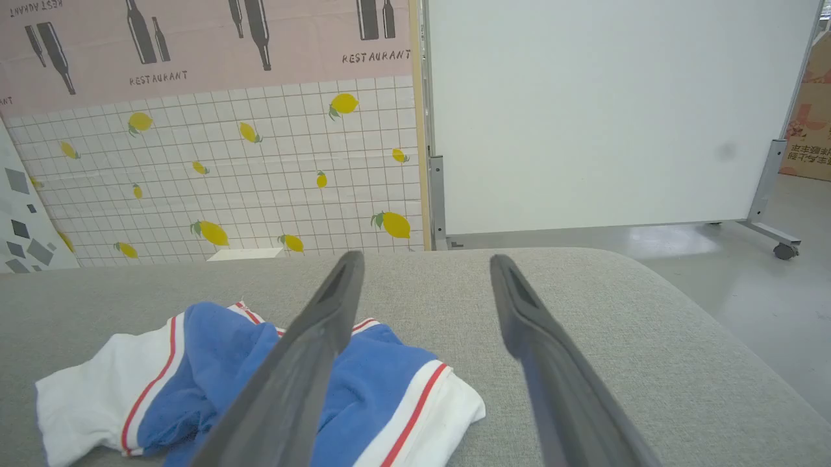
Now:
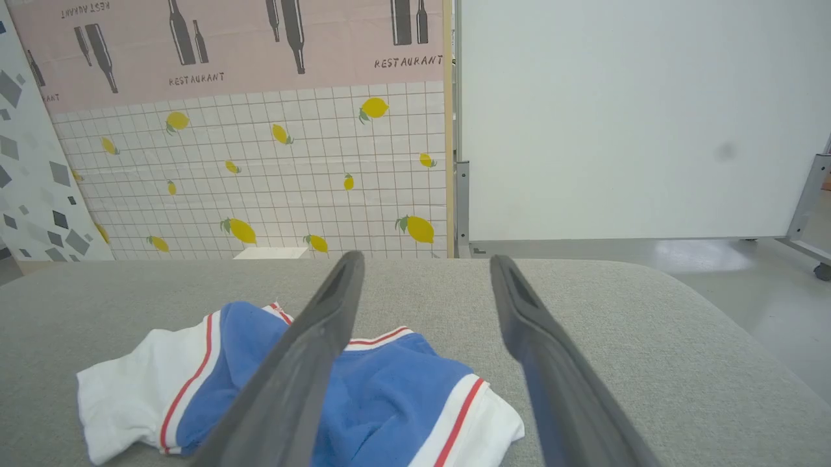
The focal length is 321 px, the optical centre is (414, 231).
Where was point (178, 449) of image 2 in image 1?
[140, 450]
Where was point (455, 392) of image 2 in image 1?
[417, 378]
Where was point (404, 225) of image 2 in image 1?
[380, 221]
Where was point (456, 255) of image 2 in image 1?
[432, 249]
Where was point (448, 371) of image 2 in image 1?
[412, 359]
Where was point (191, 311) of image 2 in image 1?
[155, 314]
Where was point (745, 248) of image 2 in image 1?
[711, 232]
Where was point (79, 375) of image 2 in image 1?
[38, 384]
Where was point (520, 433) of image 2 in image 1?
[481, 414]
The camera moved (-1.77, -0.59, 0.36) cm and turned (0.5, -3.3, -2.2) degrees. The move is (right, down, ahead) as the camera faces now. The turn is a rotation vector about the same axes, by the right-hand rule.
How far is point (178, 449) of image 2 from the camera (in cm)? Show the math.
Match in image 1: (140, 450)
Lens distortion: too large to triangulate
Estimated depth ≈ 21.2 cm
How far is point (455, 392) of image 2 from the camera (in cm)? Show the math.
Match in image 1: (417, 378)
Lens distortion: small
With the camera's turn undone = (417, 378) rotated by (-0.5, 3.3, 2.2) degrees = (430, 382)
Disparity in x = 430 - 455 = -25 px
Pixels from centre = 430 - 414 = 16 px
Depth = (focal length * move right - pixels from centre * move ahead) / disparity = (321 * (-1.77) - 16 * 0.36) / (-25) = (-568.17 - 5.76) / (-25) = -573.93 / (-25) = 23.0 cm
